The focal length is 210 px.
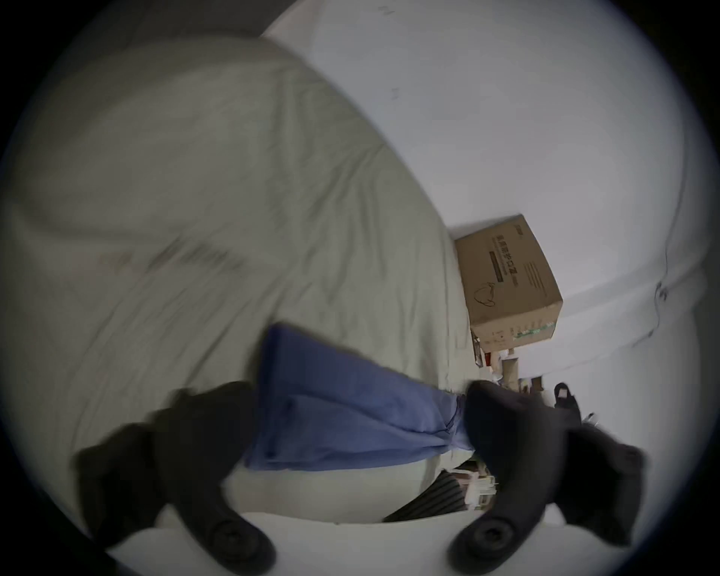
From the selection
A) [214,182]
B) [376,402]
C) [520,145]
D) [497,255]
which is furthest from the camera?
[497,255]

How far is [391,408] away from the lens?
10.71 inches

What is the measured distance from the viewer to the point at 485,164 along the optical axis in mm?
826

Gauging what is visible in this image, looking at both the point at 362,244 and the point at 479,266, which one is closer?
the point at 362,244

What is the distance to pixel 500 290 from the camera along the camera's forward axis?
0.94m

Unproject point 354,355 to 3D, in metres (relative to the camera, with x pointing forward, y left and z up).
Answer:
(0.253, 0.008, -0.081)

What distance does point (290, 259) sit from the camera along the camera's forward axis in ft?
0.72

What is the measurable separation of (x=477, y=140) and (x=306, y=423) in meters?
1.15

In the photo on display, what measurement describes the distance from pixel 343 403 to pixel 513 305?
998mm

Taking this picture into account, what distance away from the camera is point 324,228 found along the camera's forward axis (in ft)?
0.93

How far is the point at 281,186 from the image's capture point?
9.39 inches

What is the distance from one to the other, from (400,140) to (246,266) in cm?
95.2

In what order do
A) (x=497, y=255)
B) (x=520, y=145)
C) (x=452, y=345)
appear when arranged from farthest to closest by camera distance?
(x=497, y=255) > (x=520, y=145) > (x=452, y=345)

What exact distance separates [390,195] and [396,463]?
593 millimetres

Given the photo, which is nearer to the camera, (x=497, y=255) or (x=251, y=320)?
(x=251, y=320)

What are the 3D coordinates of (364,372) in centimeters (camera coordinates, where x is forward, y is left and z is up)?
(25.0, -0.5, -10.3)

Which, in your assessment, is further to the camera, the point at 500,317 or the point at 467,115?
the point at 500,317

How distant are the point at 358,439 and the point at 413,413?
13.0 cm

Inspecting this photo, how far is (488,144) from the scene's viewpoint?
0.73 metres

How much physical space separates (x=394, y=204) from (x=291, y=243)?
0.40 m

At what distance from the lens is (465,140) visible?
29.46 inches

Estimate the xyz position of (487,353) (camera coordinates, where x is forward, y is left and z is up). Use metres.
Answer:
(1.284, -0.893, -0.450)

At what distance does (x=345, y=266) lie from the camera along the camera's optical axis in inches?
11.53
